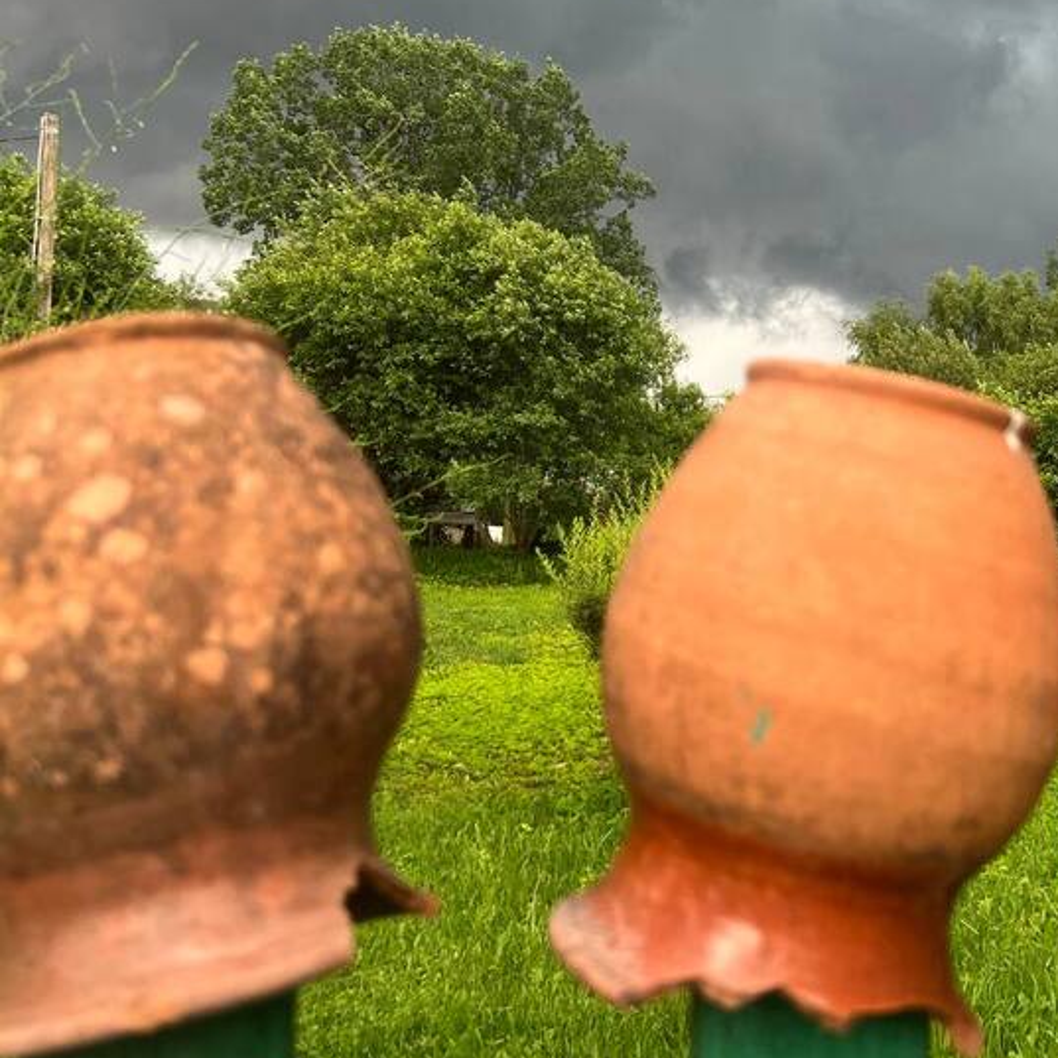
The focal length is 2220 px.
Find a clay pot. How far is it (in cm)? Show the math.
Location: (824, 698)
Opposite edges: (741, 999), (907, 379)
Size in pixels = sqrt((907 - 741)^2 + (999 - 379)^2) = 642 px
Actual size: about 22.7 cm
Distance = focal length * actual size / size in pixels = 2220 * 22.7 / 642 = 78.5 cm
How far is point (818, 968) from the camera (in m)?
0.778
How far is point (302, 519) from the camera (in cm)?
78.2
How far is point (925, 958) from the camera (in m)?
0.802
